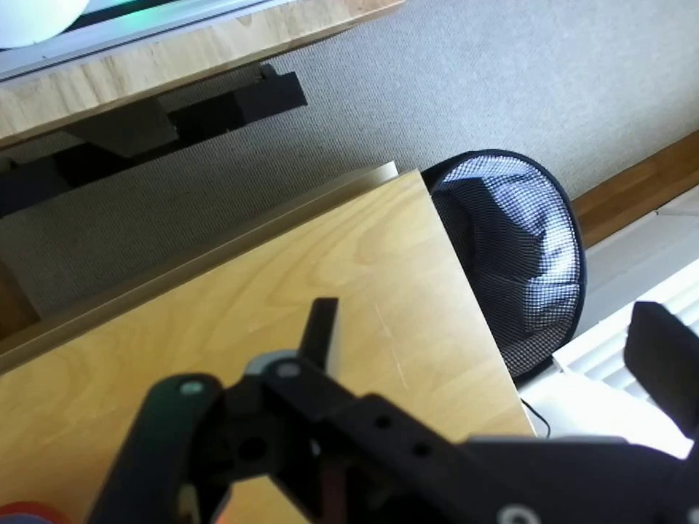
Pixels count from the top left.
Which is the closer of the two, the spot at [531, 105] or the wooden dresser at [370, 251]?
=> wooden dresser at [370, 251]
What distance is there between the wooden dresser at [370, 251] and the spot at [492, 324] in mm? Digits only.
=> 587
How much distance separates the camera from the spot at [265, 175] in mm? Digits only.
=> 1242
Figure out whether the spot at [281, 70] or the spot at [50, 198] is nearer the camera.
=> spot at [50, 198]
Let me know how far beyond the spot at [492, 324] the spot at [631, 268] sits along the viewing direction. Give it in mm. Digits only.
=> 165
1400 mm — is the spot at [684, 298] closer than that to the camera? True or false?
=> True.
